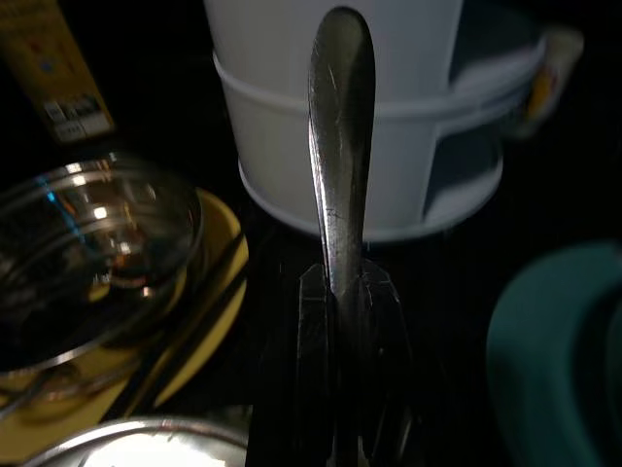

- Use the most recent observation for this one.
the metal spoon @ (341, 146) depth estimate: 96 mm
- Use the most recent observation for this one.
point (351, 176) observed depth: 95 mm
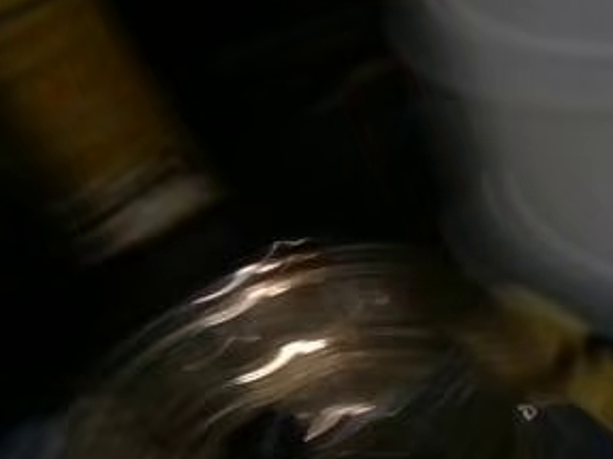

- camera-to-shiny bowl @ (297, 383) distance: 316 mm
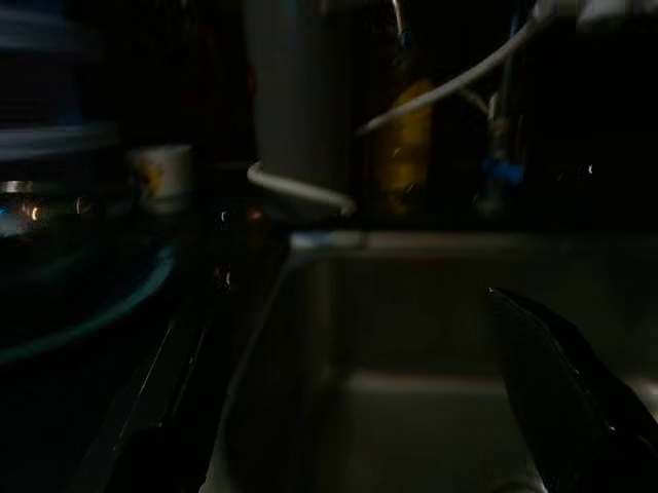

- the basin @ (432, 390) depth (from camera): 507 mm
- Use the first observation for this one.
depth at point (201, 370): 235 mm
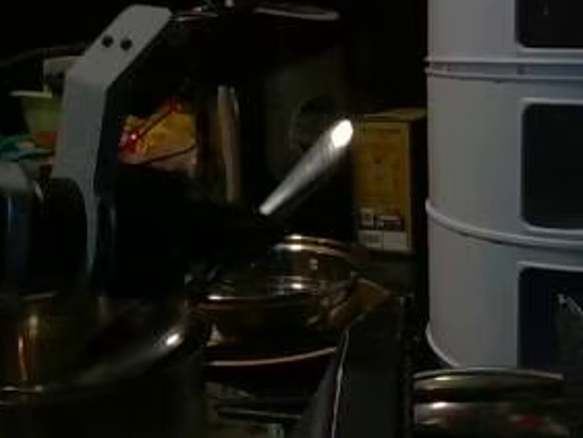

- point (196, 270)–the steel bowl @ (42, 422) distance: 98 mm
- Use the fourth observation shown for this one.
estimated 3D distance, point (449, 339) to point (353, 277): 119 mm
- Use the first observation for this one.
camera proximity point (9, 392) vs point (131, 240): point (9, 392)
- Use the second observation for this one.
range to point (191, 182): 496 mm
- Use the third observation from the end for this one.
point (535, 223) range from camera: 354 mm
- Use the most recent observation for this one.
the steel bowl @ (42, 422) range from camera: 402 mm
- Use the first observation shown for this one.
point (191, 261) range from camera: 240 mm
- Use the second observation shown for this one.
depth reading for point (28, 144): 447 mm
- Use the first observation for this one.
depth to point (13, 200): 268 mm
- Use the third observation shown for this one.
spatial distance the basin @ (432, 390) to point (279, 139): 352 mm
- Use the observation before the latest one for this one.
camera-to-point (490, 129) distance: 491 mm
